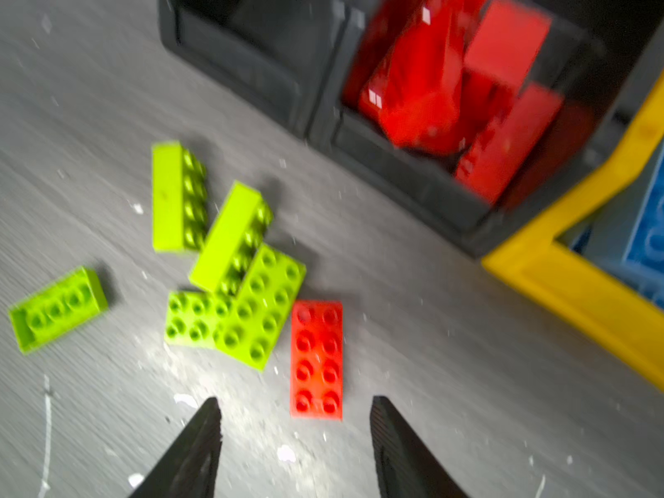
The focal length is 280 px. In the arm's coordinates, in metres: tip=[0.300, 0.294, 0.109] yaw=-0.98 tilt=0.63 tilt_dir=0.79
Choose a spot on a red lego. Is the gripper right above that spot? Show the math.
Red lego: pixel (316, 345)
Spot straight below the gripper: (313, 360)
Offset right in the picture: about 0.002 m
Offset up in the picture: about 0.008 m
Picture right, in the arm's axes = (cos(yaw), sin(yaw)) = (cos(-0.98), sin(-0.98)) = (0.557, -0.830)
Picture up, in the arm's axes = (-sin(yaw), cos(yaw)) = (0.830, 0.557)
Move = offset right * picture right + offset up * picture up = 0.002 * (0.557, -0.830) + 0.008 * (0.830, 0.557) = (0.008, 0.003) m
Target = tip + move = (0.300, 0.294) + (0.008, 0.003) = (0.308, 0.297) m
Distance to move = sqrt(0.008^2 + 0.003^2) = 0.009 m
Lined up (within 0.02 m)? 0.009 < 0.02, so yes
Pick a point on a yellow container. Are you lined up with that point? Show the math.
Yellow container: pixel (629, 325)
Spot straight below the gripper: (313, 360)
Offset right in the picture: about 0.156 m
Offset up in the picture: about 0.022 m
Picture right, in the arm's axes = (cos(yaw), sin(yaw)) = (cos(-0.98), sin(-0.98)) = (0.557, -0.830)
Picture up, in the arm's axes = (-sin(yaw), cos(yaw)) = (0.830, 0.557)
Move = offset right * picture right + offset up * picture up = 0.156 * (0.557, -0.830) + 0.022 * (0.830, 0.557) = (0.105, -0.117) m
Target = tip + move = (0.300, 0.294) + (0.105, -0.117) = (0.405, 0.177) m
Distance to move = sqrt(0.105^2 + (-0.117)^2) = 0.157 m
Lined up (within 0.02 m)? 0.157 >= 0.02, so no
